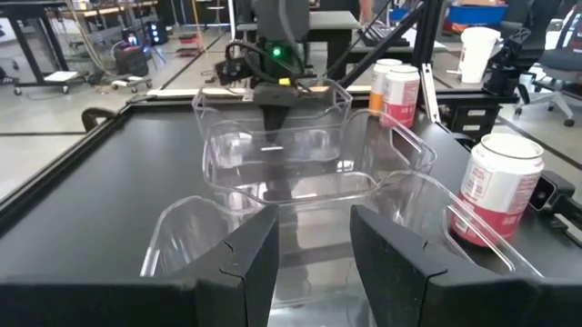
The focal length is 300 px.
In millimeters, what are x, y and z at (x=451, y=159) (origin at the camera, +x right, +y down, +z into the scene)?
(284, -13, 528)

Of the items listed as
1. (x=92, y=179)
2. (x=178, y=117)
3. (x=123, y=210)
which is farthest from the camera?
(x=178, y=117)

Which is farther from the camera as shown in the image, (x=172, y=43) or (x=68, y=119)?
(x=172, y=43)

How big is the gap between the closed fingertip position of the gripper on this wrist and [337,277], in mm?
237

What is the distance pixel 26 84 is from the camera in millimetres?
4124

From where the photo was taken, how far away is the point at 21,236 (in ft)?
1.260

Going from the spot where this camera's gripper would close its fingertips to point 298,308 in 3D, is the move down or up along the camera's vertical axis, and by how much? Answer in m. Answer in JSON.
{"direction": "down", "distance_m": 0.121}

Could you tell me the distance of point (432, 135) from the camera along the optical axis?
616 millimetres

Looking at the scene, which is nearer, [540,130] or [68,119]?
[540,130]

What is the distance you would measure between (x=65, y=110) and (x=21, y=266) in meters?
4.114

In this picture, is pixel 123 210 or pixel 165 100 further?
pixel 165 100

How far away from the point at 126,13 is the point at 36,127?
2.448 m

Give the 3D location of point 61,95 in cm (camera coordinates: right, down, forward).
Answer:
(-321.6, -98.3, 403.9)

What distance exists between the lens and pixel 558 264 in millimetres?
328

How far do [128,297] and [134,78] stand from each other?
5.125m

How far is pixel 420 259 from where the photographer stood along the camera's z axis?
0.212 feet

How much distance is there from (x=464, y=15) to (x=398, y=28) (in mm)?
3781

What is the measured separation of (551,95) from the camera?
317.1cm

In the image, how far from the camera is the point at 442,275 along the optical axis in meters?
0.058

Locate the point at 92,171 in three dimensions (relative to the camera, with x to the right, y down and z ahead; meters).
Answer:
(-0.358, 0.008, 0.521)

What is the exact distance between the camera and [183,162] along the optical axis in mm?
544

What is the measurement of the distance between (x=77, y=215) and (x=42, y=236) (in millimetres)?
46

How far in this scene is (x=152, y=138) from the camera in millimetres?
632

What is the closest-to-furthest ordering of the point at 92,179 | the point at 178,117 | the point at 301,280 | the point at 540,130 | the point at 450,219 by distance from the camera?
1. the point at 301,280
2. the point at 450,219
3. the point at 92,179
4. the point at 178,117
5. the point at 540,130

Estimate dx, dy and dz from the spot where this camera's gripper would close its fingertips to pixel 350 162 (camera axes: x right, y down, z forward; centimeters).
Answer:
(9.0, -2.7, 41.1)

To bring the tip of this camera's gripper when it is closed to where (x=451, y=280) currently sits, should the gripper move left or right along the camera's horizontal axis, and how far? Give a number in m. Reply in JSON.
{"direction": "right", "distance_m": 0.020}

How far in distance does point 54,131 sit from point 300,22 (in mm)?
3687
